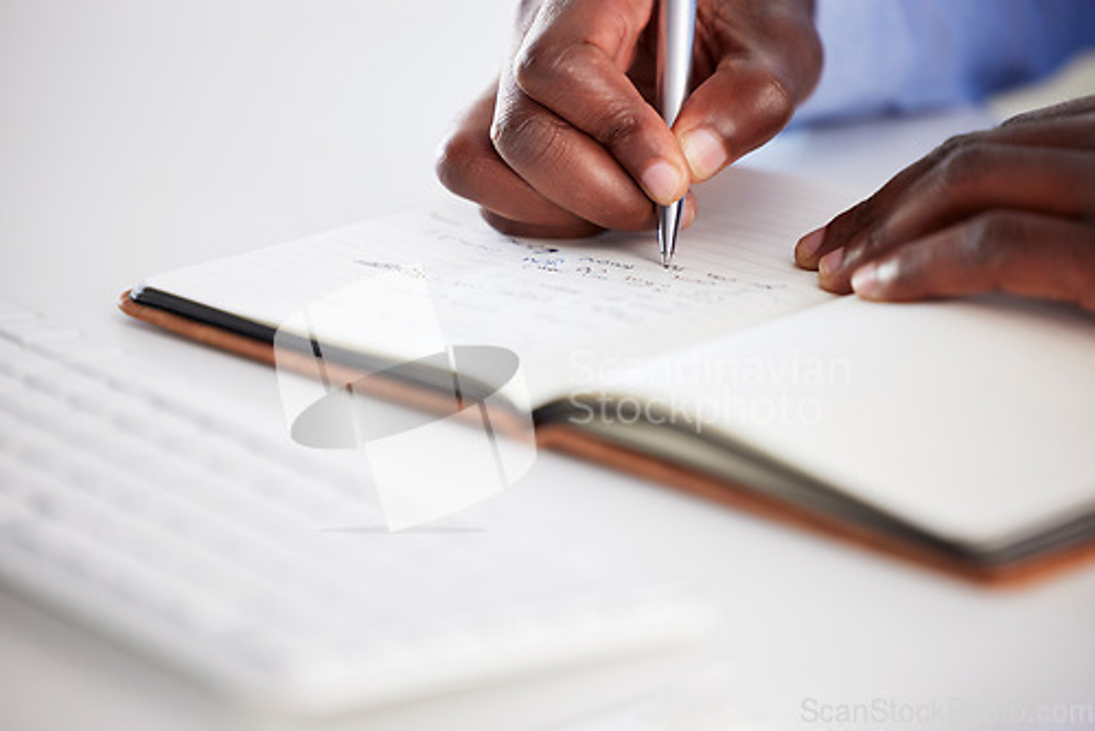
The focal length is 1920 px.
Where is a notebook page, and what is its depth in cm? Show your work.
Pixel: (552, 281)
Edges: (158, 287), (809, 274)
Span in the image = √((809 - 158)² + (287 - 274)²) = 651 px
Real span ≈ 18.0 cm
Depth = focal length × real span / span in the image = 1920 × 18.0 / 651 = 53.1 cm
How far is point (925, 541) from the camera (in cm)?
40.2
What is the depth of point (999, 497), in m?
0.405
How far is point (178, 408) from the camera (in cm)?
44.0
